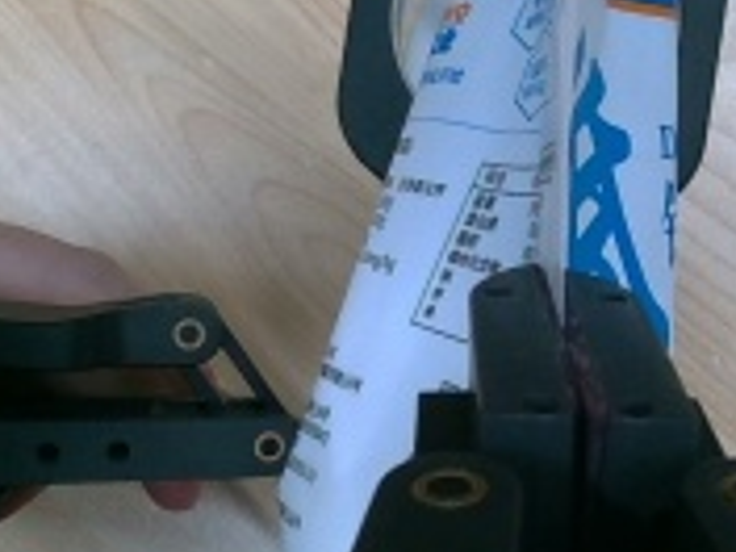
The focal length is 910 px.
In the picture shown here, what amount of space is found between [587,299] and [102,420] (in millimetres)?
80

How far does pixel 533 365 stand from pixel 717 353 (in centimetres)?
18.2

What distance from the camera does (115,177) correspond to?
10.86 inches

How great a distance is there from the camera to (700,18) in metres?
0.174

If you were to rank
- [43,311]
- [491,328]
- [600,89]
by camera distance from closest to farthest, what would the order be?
[491,328] < [600,89] < [43,311]

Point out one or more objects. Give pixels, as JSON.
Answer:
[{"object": "pouch", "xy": [570, 127]}]

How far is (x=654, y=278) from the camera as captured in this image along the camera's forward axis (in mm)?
120

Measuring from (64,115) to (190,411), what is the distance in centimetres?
15.7

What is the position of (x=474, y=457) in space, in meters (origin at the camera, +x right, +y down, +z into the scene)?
(0.009, 0.015, 0.076)

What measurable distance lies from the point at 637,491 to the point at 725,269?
0.624 ft

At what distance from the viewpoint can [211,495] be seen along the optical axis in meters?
0.269

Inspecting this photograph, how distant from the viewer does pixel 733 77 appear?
0.251m

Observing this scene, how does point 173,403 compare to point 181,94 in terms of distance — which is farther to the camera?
point 181,94

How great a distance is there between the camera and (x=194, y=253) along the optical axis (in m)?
0.271

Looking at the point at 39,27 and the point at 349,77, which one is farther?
the point at 39,27

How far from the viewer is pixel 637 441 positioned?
0.250 feet

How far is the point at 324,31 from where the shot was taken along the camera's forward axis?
0.880ft

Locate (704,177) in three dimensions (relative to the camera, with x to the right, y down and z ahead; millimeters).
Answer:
(96, -28, 251)
